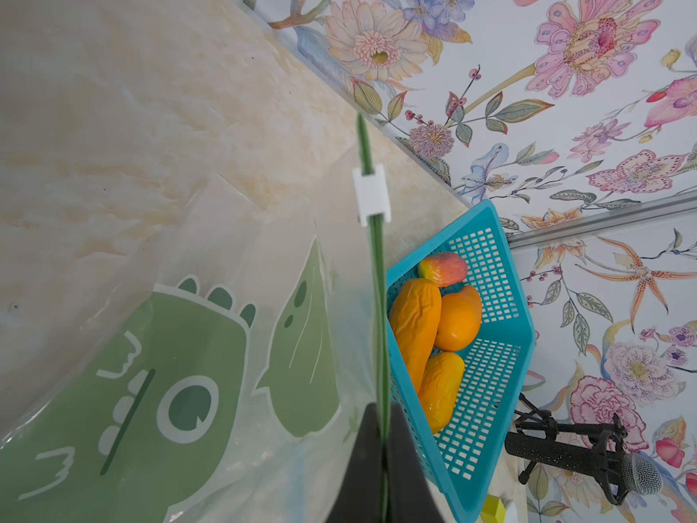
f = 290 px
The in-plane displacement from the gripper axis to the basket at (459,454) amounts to 0.097 m to the right and 0.299 m down.
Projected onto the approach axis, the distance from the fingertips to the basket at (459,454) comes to 0.166 m.
